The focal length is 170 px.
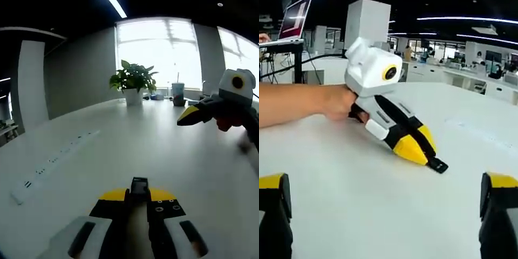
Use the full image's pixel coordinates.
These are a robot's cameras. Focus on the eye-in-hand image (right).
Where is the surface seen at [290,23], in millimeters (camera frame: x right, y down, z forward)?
(-547, -564, 663)

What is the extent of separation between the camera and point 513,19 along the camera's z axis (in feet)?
9.10

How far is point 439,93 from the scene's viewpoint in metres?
0.68

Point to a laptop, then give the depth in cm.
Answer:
[295,20], 62.7 cm

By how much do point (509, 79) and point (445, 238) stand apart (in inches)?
166.20

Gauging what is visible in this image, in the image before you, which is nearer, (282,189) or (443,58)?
(282,189)

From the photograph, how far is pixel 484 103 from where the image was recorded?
622mm

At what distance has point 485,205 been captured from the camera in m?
0.08

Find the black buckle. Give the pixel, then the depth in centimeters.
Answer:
(437, 166), 22.2 centimeters

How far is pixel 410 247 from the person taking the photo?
118 millimetres

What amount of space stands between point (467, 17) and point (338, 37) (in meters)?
4.16

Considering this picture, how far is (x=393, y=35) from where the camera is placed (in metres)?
5.12

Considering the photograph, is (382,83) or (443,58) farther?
(443,58)

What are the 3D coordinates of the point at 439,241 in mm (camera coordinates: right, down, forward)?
(46, 105, 123)

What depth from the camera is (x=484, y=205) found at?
8.2cm

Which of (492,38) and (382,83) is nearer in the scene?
(382,83)

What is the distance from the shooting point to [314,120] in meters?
0.32

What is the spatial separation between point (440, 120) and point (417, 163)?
7.70 inches

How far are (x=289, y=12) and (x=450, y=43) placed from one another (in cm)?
518.4
